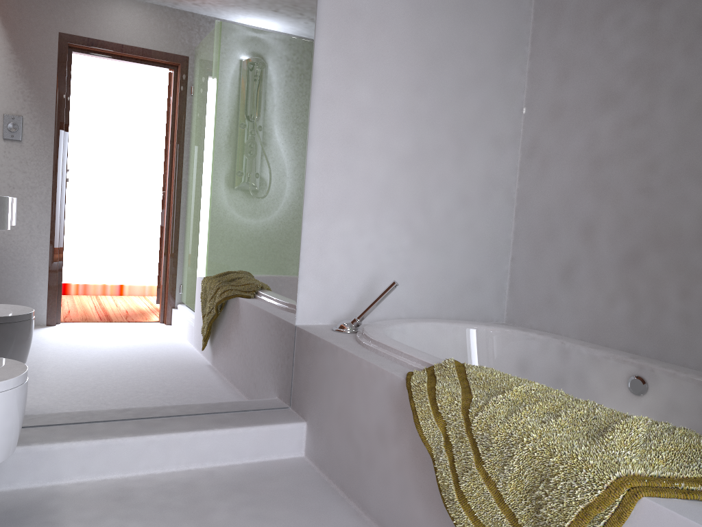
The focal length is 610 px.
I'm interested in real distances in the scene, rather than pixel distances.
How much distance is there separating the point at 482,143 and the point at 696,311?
44.0 inches

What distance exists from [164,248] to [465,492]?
4.30ft

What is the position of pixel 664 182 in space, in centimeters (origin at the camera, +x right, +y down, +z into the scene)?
(110, -28, 213)

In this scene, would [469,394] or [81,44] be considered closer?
[469,394]

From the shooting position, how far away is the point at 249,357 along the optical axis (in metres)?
2.27

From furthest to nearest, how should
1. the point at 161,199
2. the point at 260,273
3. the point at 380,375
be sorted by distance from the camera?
the point at 260,273, the point at 161,199, the point at 380,375

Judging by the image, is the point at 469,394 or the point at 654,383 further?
the point at 654,383

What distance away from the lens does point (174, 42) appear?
2.05 metres

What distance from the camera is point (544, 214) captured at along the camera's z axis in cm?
263

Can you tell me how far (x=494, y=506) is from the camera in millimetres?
1229

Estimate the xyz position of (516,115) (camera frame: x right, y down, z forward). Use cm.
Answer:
(75, -67, 275)

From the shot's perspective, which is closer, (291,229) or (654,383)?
(654,383)

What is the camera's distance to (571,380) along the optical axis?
2.21 metres

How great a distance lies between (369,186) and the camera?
2.45m

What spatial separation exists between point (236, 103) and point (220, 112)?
2.7 inches

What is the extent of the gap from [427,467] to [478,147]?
5.19ft

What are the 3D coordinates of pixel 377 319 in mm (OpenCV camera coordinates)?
(110, 232, 2524)

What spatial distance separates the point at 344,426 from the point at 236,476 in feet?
1.33

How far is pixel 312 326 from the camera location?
236cm

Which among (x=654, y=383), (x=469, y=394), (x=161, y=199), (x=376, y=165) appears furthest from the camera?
(x=376, y=165)

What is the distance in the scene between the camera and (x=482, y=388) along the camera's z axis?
4.72 ft

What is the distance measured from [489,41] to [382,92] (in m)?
0.59

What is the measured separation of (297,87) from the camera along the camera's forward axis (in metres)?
2.26
